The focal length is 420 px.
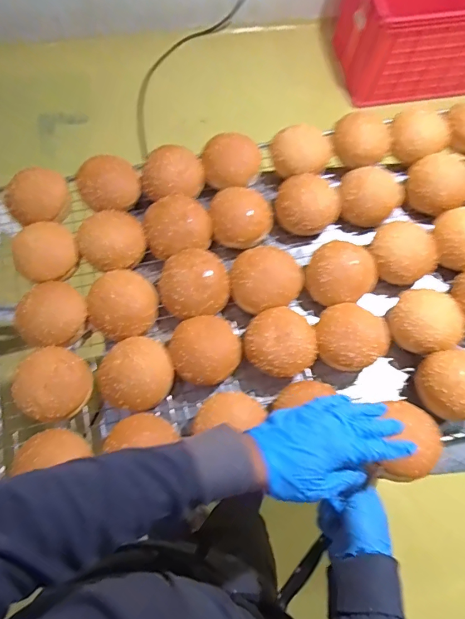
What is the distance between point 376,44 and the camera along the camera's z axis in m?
1.696

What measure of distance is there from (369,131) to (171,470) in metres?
0.597

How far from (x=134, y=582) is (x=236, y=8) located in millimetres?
2086

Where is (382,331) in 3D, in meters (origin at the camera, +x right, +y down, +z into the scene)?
(0.199, 0.031, 0.570)

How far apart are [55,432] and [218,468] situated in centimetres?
25.7

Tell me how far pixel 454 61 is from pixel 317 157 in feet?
4.821

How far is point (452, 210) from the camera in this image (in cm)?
67.0

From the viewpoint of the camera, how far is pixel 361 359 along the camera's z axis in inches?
22.32

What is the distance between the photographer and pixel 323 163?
697 millimetres

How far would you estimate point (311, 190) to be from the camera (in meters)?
0.661

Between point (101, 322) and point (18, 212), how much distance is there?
226mm

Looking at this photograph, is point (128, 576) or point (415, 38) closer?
point (128, 576)

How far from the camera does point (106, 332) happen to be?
0.572 m

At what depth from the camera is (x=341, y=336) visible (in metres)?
0.577

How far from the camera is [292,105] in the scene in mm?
2144

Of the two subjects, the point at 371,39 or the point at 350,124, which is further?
the point at 371,39

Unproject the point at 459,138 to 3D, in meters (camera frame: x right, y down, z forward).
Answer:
(0.364, -0.274, 0.718)

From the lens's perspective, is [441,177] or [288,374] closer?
[288,374]

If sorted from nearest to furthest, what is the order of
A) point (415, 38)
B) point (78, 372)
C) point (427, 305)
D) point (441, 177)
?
1. point (78, 372)
2. point (427, 305)
3. point (441, 177)
4. point (415, 38)

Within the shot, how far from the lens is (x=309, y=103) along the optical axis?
7.087 ft

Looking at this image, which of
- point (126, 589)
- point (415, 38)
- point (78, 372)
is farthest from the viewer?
point (415, 38)

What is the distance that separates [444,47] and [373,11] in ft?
1.027

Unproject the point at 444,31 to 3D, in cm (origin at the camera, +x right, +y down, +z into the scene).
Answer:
(77.7, -102.0, 166.5)
